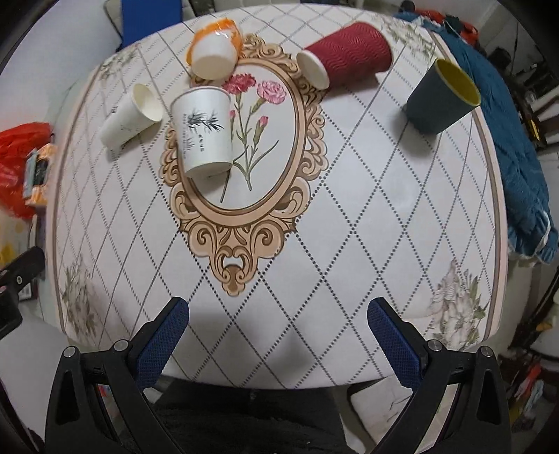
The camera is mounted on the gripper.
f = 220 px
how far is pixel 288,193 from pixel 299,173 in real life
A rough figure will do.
They're about 0.03 m apart.
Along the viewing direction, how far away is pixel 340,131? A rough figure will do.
About 0.24 m.
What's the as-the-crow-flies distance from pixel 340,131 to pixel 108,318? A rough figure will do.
About 0.45 m, straight-line.
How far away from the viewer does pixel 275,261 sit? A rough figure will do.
It's 0.24 m away.
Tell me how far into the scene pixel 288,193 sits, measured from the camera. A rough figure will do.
Maybe 0.25 m.
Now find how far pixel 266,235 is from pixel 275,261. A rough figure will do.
Best guess: 0.03 m.
